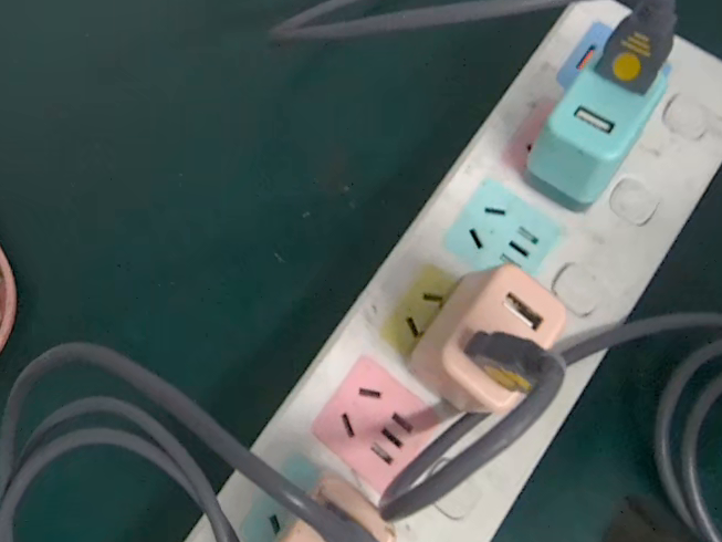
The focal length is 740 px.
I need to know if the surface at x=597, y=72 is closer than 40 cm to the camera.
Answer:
Yep.
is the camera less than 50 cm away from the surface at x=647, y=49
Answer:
Yep.
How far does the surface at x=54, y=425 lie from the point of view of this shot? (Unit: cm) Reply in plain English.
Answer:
Depth: 29.7 cm.
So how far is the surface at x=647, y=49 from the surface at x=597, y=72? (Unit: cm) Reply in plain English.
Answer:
About 2.3 cm, straight-line.
